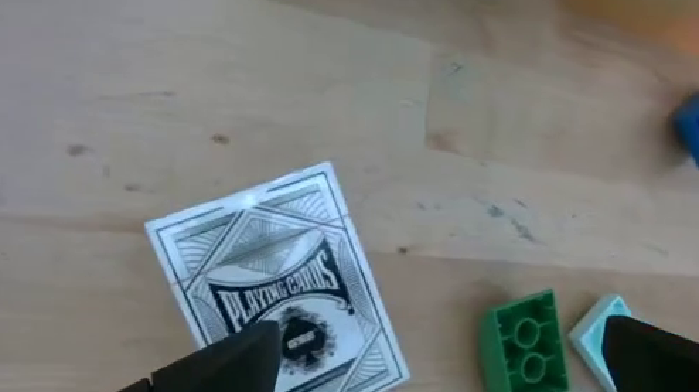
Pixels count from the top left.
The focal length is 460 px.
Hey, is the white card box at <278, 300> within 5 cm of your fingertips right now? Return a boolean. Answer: False
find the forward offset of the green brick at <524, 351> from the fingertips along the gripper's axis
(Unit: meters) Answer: 0.076 m.
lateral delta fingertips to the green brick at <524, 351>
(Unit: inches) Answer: 1.8 in right.
